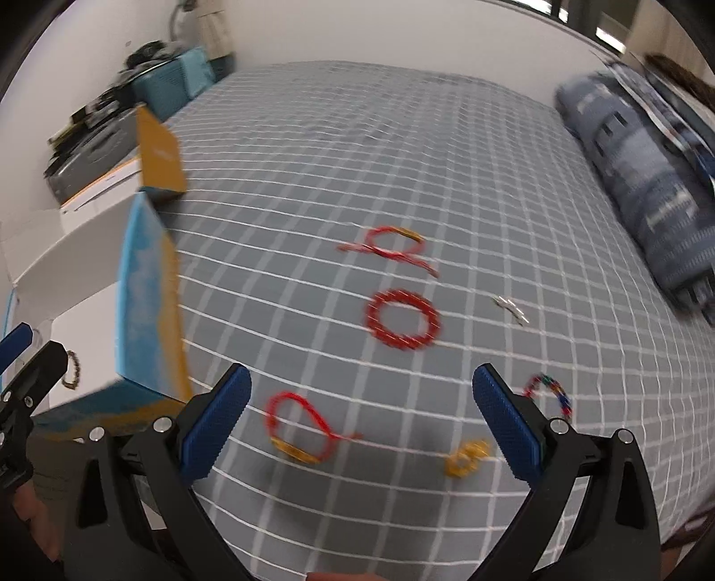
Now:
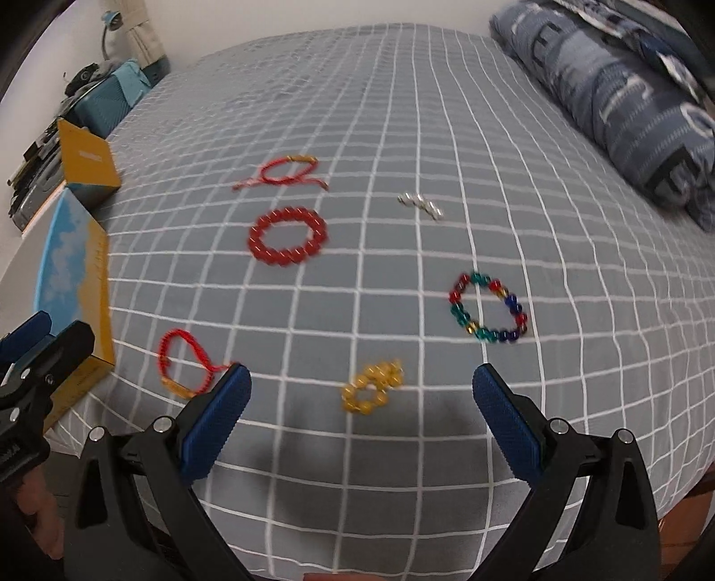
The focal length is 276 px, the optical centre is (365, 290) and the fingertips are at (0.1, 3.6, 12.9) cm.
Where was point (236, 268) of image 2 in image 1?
[352, 341]
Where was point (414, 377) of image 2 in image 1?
[495, 451]
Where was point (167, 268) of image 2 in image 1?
[269, 320]
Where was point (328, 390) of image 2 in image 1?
[434, 459]
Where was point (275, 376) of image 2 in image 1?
[395, 447]
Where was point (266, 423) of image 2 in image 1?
[383, 484]
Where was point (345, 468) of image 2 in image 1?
[441, 515]
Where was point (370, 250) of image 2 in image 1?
[475, 348]
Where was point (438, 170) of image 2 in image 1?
[521, 273]
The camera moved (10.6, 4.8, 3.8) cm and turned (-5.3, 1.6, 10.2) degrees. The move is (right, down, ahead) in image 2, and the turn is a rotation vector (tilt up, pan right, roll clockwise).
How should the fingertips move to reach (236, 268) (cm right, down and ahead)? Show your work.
In image 1: (352, 341)
Lens distortion: too large to triangulate
Depth ≈ 23.0 cm
Right of the camera ≈ -11.7 cm
Down from the camera ≈ -2.0 cm
Offset = (right, down, depth) - fingertips = (-11.7, -2.0, 23.0) - (0.1, 3.6, 12.9) = (-11.8, -5.6, 10.1) cm
Between the fingers? no
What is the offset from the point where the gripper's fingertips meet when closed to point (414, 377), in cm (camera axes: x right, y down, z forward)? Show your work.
In image 1: (495, 451)
Lens distortion: too large to triangulate
Depth ≈ 18.3 cm
Right of the camera ≈ 3.4 cm
Down from the camera ≈ 6.0 cm
Offset = (right, down, depth) - fingertips = (3.4, 6.0, 18.3) - (0.1, 3.6, 12.9) = (3.3, 2.4, 5.4) cm
Between the fingers? no
